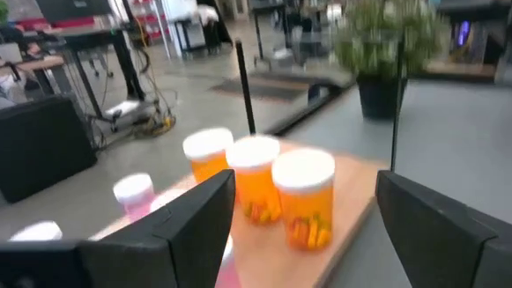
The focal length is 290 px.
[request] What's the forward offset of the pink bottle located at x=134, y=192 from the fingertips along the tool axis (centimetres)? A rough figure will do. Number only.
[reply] 8
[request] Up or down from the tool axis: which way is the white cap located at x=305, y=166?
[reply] down
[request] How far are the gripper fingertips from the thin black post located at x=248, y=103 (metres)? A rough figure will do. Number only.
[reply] 0.30
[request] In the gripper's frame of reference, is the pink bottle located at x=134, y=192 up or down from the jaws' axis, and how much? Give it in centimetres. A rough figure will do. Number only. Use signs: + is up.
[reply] -6
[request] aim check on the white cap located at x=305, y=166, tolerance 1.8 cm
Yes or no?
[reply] No
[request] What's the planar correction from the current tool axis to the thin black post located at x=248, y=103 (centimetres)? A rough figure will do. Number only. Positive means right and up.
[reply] -6, -4
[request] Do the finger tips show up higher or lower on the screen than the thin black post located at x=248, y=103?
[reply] Lower
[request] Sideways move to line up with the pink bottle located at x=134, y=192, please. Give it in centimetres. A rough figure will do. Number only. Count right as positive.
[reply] -12
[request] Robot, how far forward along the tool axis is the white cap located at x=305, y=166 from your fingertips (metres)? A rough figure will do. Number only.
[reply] 0.09
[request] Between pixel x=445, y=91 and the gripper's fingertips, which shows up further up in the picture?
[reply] Pixel x=445, y=91
